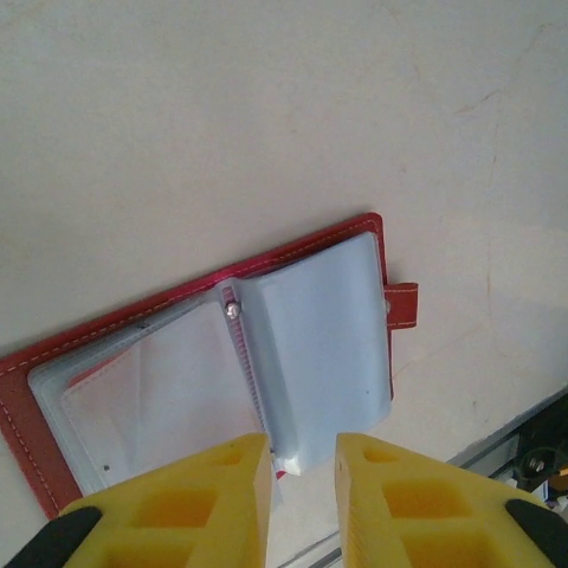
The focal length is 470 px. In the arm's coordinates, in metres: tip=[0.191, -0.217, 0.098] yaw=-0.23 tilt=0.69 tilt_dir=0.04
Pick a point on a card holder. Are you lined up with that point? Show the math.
Card holder: at (200, 379)
Going straight down, the gripper lands at: (158, 344)
Offset right in the picture ≈ 0.014 m
Offset up in the picture ≈ -0.016 m
Picture right, in the arm's axes = (cos(yaw), sin(yaw)) = (cos(-0.23), sin(-0.23)) = (0.974, -0.228)
Picture up, in the arm's axes = (-sin(yaw), cos(yaw)) = (0.228, 0.974)
Move = offset right × picture right + offset up × picture up = 0.014 × (0.974, -0.228) + (-0.016) × (0.228, 0.974) = (0.010, -0.019) m
Goal = tip + move = (0.191, -0.217) + (0.010, -0.019) = (0.201, -0.236) m
Length of the move = √(0.010² + (-0.019)²) = 0.021 m
Lined up (within 0.02 m)? 0.021 ≥ 0.02, so no
